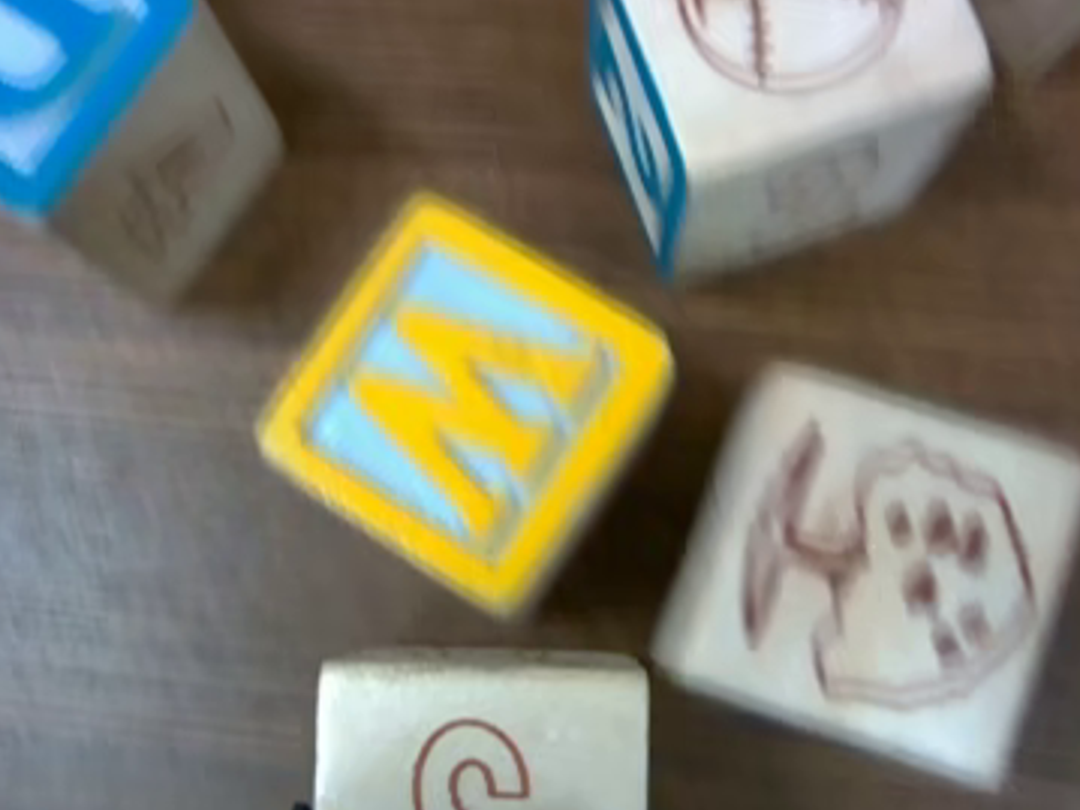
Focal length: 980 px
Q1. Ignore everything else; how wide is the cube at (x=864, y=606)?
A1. ~3.2 centimeters

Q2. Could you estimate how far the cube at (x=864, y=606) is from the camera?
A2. ~8.7 centimeters

